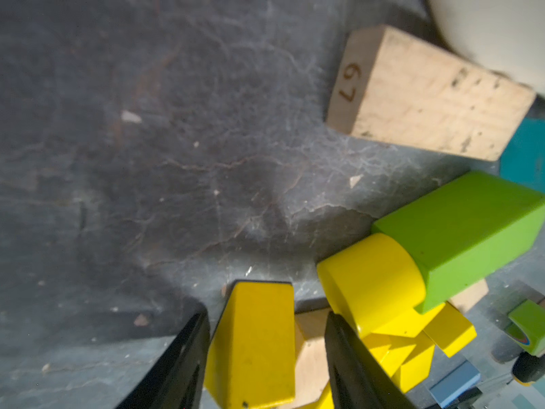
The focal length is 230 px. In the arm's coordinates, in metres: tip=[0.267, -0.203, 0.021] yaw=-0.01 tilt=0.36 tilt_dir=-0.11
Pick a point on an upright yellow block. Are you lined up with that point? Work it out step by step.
Upright yellow block: pixel (252, 336)
Where the gripper would land: (264, 327)
Offset right in the image ≈ -0.007 m
Offset up in the image ≈ 0.004 m
Image right, in the arm's axes = (cos(yaw), sin(yaw)) = (cos(-0.01), sin(-0.01)) = (1.000, -0.010)
Image up, in the arm's axes = (-sin(yaw), cos(yaw)) = (0.010, 1.000)
Move = offset right × image right + offset up × image up = -0.007 × (1.000, -0.010) + 0.004 × (0.010, 1.000) = (-0.007, 0.004) m
Target = tip + move = (0.267, -0.203) + (-0.007, 0.004) = (0.260, -0.199) m
Distance to move = √((-0.007)² + 0.004²) = 0.008 m
Lined up (within 0.02 m)? 0.008 < 0.02, so yes
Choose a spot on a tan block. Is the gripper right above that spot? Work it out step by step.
Tan block: pixel (422, 99)
Where the gripper would land: (264, 327)
Offset right in the image ≈ 0.045 m
Offset up in the image ≈ 0.081 m
Image right, in the arm's axes = (cos(yaw), sin(yaw)) = (cos(-0.01), sin(-0.01)) = (1.000, -0.010)
Image up, in the arm's axes = (-sin(yaw), cos(yaw)) = (0.010, 1.000)
Move = offset right × image right + offset up × image up = 0.045 × (1.000, -0.010) + 0.081 × (0.010, 1.000) = (0.046, 0.081) m
Target = tip + move = (0.267, -0.203) + (0.046, 0.081) = (0.313, -0.122) m
Distance to move = √(0.046² + 0.081²) = 0.093 m
Lined up (within 0.02 m)? 0.093 ≥ 0.02, so no
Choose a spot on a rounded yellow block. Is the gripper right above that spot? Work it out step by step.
Rounded yellow block: pixel (369, 283)
Where the gripper would land: (264, 327)
Offset right in the image ≈ 0.038 m
Offset up in the image ≈ 0.021 m
Image right, in the arm's axes = (cos(yaw), sin(yaw)) = (cos(-0.01), sin(-0.01)) = (1.000, -0.010)
Image up, in the arm's axes = (-sin(yaw), cos(yaw)) = (0.010, 1.000)
Move = offset right × image right + offset up × image up = 0.038 × (1.000, -0.010) + 0.021 × (0.010, 1.000) = (0.038, 0.021) m
Target = tip + move = (0.267, -0.203) + (0.038, 0.021) = (0.305, -0.182) m
Distance to move = √(0.038² + 0.021²) = 0.043 m
Lined up (within 0.02 m)? 0.043 ≥ 0.02, so no
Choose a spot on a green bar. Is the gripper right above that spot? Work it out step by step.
Green bar: pixel (465, 230)
Where the gripper would land: (264, 327)
Offset right in the image ≈ 0.077 m
Offset up in the image ≈ 0.038 m
Image right, in the arm's axes = (cos(yaw), sin(yaw)) = (cos(-0.01), sin(-0.01)) = (1.000, -0.010)
Image up, in the arm's axes = (-sin(yaw), cos(yaw)) = (0.010, 1.000)
Move = offset right × image right + offset up × image up = 0.077 × (1.000, -0.010) + 0.038 × (0.010, 1.000) = (0.077, 0.037) m
Target = tip + move = (0.267, -0.203) + (0.077, 0.037) = (0.344, -0.166) m
Distance to move = √(0.077² + 0.037²) = 0.085 m
Lined up (within 0.02 m)? 0.085 ≥ 0.02, so no
